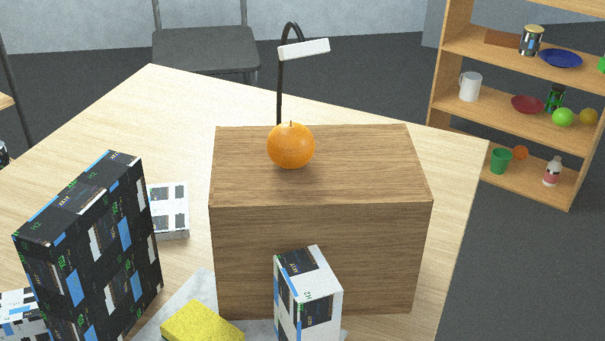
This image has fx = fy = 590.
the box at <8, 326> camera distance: 84 centimetres
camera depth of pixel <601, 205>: 245 centimetres
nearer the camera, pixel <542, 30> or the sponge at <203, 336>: the sponge at <203, 336>
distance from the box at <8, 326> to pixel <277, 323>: 38 centimetres
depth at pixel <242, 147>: 91 centimetres
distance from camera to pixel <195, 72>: 236 centimetres
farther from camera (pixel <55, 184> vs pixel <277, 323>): pixel <55, 184>
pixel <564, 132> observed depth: 238 centimetres
